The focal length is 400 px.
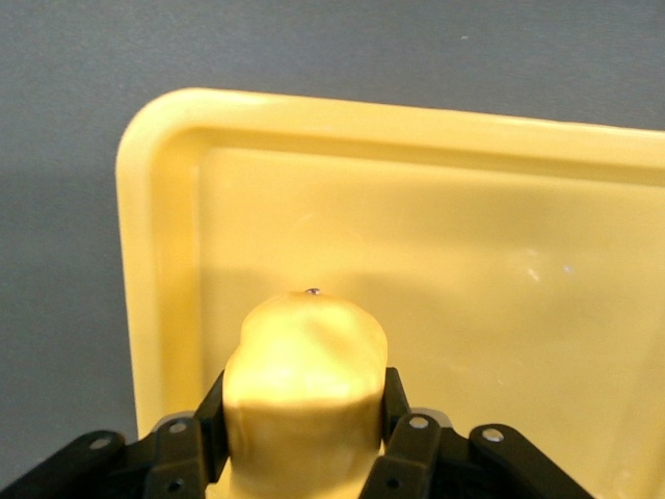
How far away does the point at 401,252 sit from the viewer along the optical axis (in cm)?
19.7

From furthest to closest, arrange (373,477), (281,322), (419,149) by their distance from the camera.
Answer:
(419,149) → (281,322) → (373,477)

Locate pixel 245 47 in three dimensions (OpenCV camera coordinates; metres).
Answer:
(-0.039, -0.089, 0.173)

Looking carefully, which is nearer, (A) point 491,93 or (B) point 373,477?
(B) point 373,477

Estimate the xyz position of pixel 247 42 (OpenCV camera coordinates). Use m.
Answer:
(-0.038, -0.091, 0.172)

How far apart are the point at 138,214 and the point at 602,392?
253 millimetres

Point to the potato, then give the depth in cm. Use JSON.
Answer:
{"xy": [303, 390], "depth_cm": 12.7}

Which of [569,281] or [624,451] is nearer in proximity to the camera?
[569,281]

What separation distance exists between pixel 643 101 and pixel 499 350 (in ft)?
0.442

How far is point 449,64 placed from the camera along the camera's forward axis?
0.174 metres

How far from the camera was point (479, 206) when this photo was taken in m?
0.190

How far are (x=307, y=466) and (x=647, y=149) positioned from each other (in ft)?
0.583

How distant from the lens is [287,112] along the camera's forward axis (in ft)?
0.501

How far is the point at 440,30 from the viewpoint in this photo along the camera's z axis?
170mm

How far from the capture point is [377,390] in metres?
0.135

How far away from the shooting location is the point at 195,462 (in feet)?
0.305

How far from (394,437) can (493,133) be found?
116 mm

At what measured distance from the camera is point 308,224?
0.192m
